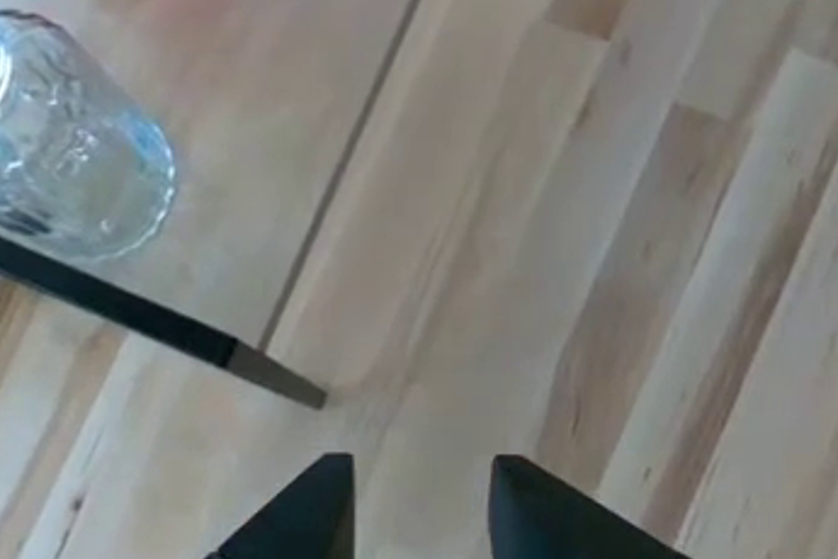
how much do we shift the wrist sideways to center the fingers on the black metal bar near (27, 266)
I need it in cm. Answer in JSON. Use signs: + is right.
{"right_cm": -12.1}
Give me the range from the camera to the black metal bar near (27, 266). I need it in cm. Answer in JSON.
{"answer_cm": 26.2}
